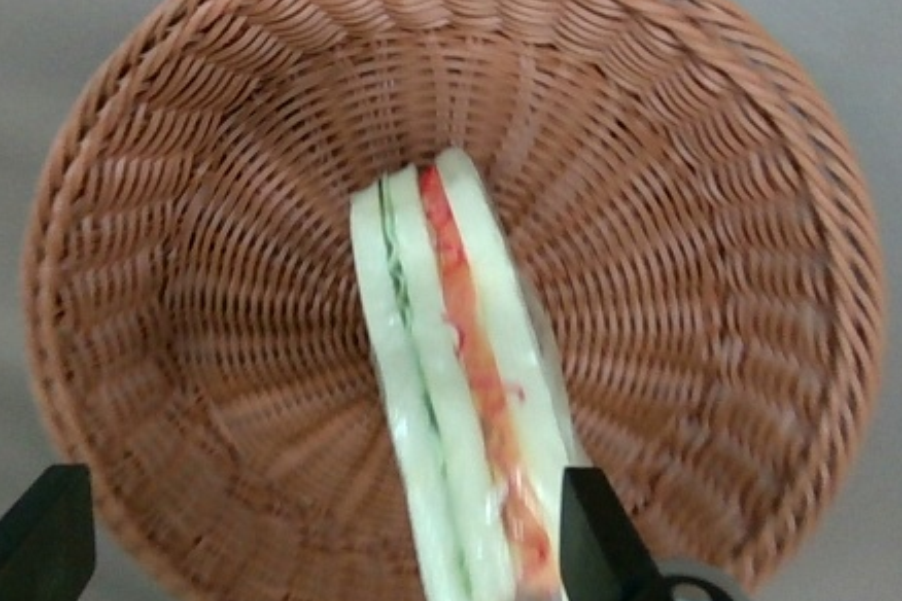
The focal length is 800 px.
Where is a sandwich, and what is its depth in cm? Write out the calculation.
Position in the image: (460, 396)
Opposite edges: (395, 441), (568, 403)
Apparent size = sqrt((568 - 395)^2 + (441 - 403)^2) = 177 px
Real size: about 5.3 cm
Distance = focal length * real size / apparent size = 800 * 5.3 / 177 = 24.0 cm
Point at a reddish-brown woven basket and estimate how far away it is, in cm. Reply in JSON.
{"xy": [202, 295], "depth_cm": 32.0}
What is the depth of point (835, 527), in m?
0.339
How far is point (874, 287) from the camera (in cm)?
25.2
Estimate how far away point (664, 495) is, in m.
0.315
